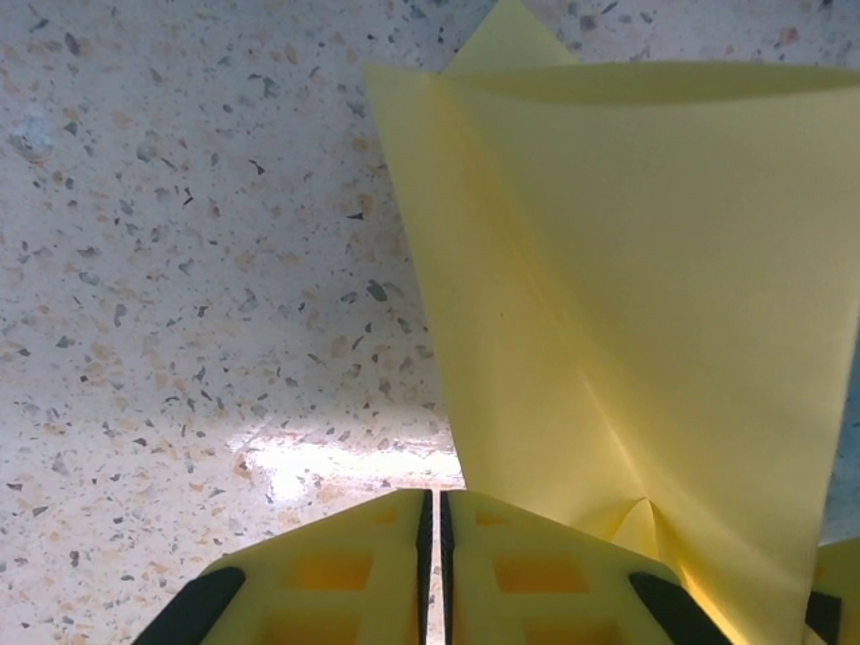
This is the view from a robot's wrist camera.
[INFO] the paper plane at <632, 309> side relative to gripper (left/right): right
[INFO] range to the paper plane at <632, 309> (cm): 11
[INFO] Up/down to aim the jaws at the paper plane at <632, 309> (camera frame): up
